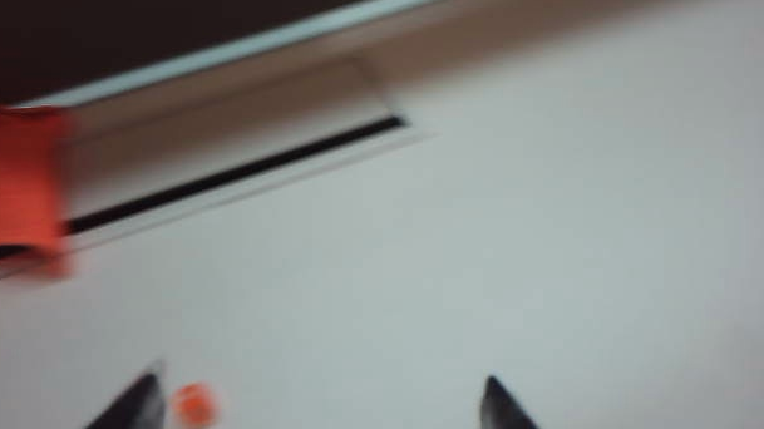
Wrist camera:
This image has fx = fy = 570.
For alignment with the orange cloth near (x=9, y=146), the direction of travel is left.
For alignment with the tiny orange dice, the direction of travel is left.
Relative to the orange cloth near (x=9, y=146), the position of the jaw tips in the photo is lower.
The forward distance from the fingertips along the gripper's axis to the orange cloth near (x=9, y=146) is 24.8 centimetres.
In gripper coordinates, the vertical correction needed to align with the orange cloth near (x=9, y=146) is 7.8 centimetres down.
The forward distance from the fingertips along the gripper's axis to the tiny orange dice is 9.5 centimetres.
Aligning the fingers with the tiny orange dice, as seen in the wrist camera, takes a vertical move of 11.8 centimetres down.
